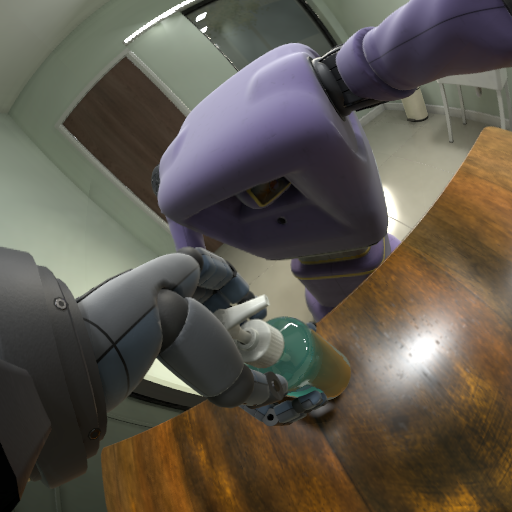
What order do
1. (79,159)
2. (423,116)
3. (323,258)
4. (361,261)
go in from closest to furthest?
(361,261)
(323,258)
(79,159)
(423,116)

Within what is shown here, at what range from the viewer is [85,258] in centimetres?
107.1

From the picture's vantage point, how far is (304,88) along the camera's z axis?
212mm

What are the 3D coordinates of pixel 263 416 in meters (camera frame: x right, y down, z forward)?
(0.006, 0.137, 0.151)

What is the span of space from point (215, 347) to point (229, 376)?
0.045 feet

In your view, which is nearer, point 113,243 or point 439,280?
point 439,280

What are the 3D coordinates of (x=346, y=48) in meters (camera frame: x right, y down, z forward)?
(0.110, -0.252, 0.162)

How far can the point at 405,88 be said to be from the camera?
0.513 ft

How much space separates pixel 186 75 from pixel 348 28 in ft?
6.065

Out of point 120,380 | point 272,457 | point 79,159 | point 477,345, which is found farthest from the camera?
point 79,159

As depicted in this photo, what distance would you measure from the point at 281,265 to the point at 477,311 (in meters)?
1.374

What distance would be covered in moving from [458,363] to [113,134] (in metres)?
2.143

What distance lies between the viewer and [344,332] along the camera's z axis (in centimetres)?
24.2

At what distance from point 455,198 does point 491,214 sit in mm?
67

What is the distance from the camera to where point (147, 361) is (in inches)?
2.02

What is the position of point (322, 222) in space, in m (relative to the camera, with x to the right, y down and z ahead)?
(0.134, -0.068, 0.424)

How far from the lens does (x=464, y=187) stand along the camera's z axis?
22.0cm

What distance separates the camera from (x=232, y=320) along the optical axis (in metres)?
0.111

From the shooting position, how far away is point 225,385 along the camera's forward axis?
7.1 centimetres

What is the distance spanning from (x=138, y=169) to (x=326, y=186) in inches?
71.04

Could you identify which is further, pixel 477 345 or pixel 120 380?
pixel 477 345

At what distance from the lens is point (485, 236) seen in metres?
0.170

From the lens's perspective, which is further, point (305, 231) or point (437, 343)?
point (305, 231)
